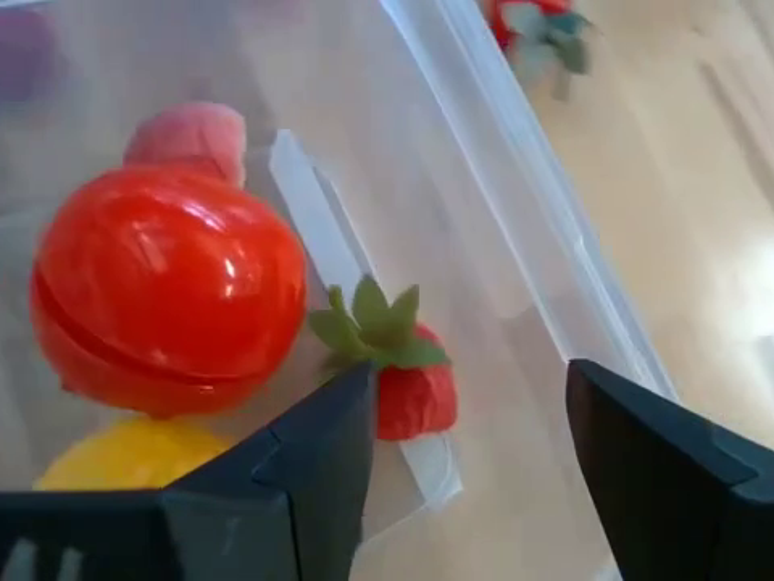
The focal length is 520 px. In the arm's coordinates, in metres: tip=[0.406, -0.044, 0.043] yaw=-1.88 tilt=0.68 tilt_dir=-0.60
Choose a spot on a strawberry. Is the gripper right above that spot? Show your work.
Strawberry: pixel (410, 388)
Going straight down, the gripper lands at: (437, 397)
Offset right in the picture ≈ -0.008 m
Offset up in the picture ≈ 0.003 m
Picture right, in the arm's axes = (cos(yaw), sin(yaw)) = (cos(-1.88), sin(-1.88)) = (-0.304, -0.953)
Picture up, in the arm's axes = (-sin(yaw), cos(yaw)) = (0.953, -0.304)
Move = offset right × picture right + offset up × picture up = -0.008 × (-0.304, -0.953) + 0.003 × (0.953, -0.304) = (0.005, 0.007) m
New position = tip + move = (0.406, -0.044) + (0.005, 0.007) = (0.411, -0.037) m
Length of the move = √(0.005² + 0.007²) = 0.009 m
Lined up (within 0.02 m)? 0.009 < 0.02, so yes
